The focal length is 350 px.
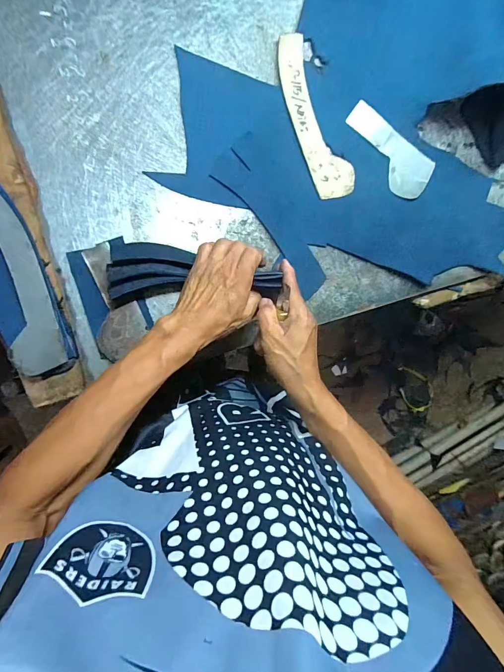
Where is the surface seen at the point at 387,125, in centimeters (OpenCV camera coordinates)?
(18.2, -28.2, 47.0)

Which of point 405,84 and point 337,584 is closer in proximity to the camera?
point 337,584

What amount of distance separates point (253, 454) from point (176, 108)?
0.429m

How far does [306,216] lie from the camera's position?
0.474m

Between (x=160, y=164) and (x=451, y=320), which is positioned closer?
(x=160, y=164)

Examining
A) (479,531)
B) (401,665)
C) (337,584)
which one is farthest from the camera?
(479,531)

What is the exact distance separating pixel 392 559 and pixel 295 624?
124mm

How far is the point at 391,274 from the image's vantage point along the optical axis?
49.3 centimetres

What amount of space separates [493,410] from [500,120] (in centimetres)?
143.5

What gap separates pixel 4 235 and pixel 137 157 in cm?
18.5

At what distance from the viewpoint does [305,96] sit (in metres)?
0.456

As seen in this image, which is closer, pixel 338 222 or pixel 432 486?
pixel 338 222

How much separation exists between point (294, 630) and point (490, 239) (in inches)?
21.02

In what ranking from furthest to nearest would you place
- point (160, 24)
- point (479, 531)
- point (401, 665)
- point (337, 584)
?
point (479, 531), point (160, 24), point (337, 584), point (401, 665)

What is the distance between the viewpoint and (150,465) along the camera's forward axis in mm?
348

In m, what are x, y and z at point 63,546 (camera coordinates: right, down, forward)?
(-0.120, 0.135, 0.224)

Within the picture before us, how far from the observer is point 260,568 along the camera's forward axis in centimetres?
22.1

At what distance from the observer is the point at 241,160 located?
0.455m

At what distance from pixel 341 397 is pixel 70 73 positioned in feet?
4.409

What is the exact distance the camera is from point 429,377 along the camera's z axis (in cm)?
152.2

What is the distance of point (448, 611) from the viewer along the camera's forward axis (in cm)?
22.6

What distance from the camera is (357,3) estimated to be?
46.3cm

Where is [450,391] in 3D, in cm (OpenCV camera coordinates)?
(87.7, 24.6, 154.6)
